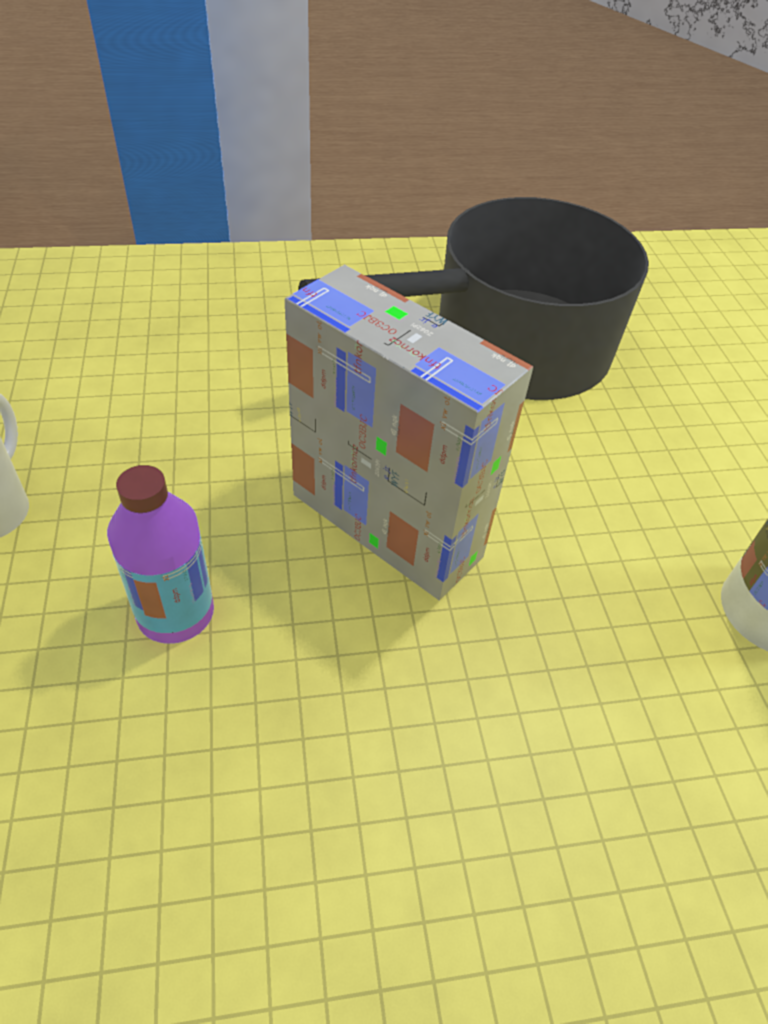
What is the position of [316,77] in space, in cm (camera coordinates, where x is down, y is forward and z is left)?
(-173.7, 306.2, 27.0)

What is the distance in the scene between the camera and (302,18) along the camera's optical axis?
170.1cm

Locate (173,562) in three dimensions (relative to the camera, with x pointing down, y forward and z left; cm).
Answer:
(3.3, 50.8, 13.9)

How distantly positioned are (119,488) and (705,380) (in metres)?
0.63

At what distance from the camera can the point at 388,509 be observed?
58.8cm

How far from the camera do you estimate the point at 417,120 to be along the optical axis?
285.6cm

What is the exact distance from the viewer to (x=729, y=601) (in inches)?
24.30

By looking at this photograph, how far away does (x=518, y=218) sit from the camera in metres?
0.84

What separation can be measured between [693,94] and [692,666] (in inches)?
131.88

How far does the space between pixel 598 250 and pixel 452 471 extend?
0.45m

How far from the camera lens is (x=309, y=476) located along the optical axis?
641 mm

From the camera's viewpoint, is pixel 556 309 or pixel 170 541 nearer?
pixel 170 541

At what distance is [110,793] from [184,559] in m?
0.16

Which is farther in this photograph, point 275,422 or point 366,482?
point 275,422

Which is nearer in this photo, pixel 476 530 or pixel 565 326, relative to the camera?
pixel 476 530

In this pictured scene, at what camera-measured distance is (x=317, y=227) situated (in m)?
2.32

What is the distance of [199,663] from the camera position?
0.57 metres
